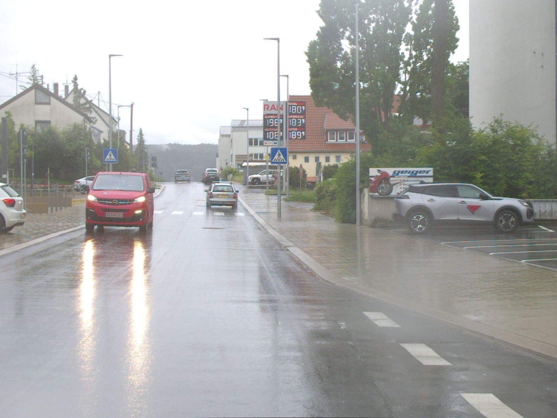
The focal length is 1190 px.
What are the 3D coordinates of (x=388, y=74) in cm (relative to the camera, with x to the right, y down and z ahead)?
(491, -597, 5316)

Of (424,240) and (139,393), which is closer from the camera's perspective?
(139,393)

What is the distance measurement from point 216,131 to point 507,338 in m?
41.1

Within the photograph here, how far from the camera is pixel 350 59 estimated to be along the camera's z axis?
54.3 m

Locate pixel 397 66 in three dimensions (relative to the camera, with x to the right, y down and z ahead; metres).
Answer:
(5.36, -6.38, 53.76)

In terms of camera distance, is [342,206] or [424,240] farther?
[342,206]

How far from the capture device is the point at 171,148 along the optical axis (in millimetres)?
62758

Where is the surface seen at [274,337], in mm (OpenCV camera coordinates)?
(-174, 5643, 52872)

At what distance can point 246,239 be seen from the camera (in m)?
66.1

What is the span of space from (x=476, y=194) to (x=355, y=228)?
10.1 meters

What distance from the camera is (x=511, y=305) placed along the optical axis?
15175 mm

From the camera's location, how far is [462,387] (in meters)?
9.16

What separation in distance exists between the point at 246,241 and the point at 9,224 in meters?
34.3

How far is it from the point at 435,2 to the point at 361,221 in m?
13.9

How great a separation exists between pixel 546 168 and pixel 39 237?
1908 cm

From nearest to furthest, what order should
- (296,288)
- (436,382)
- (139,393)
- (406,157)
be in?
(139,393) < (436,382) < (406,157) < (296,288)

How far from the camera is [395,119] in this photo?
54.7m

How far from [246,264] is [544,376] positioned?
4332 cm

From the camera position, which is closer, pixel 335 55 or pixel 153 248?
pixel 153 248

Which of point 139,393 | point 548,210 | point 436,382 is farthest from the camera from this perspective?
point 548,210

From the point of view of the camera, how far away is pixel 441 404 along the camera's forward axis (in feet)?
27.5

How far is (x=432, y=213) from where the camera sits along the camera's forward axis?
35.5 metres

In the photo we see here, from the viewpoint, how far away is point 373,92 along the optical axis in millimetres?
52942
